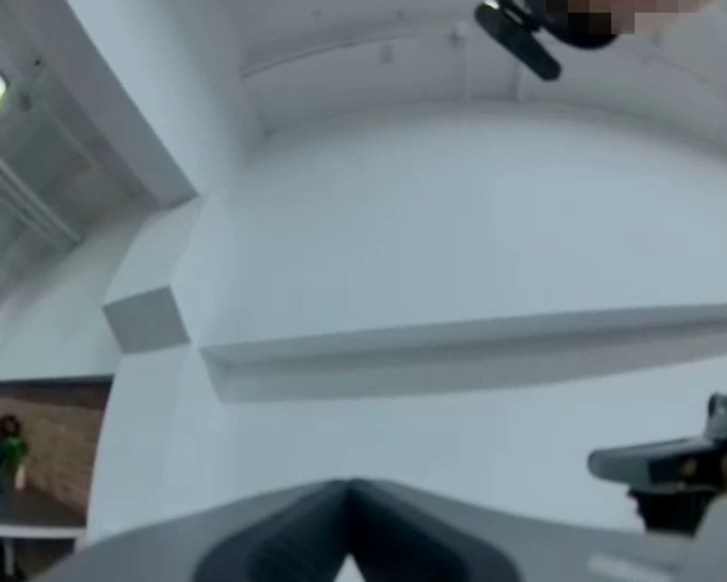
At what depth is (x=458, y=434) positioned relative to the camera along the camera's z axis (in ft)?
2.187

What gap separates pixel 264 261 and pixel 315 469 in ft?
2.408

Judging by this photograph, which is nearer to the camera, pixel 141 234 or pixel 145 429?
pixel 145 429

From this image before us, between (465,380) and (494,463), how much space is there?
25.1 centimetres

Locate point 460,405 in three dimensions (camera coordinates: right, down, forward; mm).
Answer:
(283, 320, 714)

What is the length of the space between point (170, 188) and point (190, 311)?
2.026 ft

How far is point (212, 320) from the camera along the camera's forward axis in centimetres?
85.3

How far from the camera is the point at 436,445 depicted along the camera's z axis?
2.156ft

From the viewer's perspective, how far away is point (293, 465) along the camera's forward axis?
2.211 ft

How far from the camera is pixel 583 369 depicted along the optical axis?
0.712 metres

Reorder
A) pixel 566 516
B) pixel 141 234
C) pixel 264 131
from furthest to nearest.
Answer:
pixel 264 131 → pixel 141 234 → pixel 566 516

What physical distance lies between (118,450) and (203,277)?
674 millimetres

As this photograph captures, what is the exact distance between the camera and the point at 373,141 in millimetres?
1401

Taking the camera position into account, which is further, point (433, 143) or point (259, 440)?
point (433, 143)

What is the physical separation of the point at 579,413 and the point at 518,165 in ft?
3.312

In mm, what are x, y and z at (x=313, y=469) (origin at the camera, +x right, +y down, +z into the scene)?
(-140, 507, 662)

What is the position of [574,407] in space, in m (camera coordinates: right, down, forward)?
(0.631, 0.314, 0.649)

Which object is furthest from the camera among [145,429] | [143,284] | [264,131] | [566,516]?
[264,131]

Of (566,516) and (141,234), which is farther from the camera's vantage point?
(141,234)

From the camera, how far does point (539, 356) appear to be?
0.761 meters

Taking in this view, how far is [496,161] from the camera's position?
1.136 metres

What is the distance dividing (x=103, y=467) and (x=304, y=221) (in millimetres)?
1169

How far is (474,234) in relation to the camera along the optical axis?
0.885 m
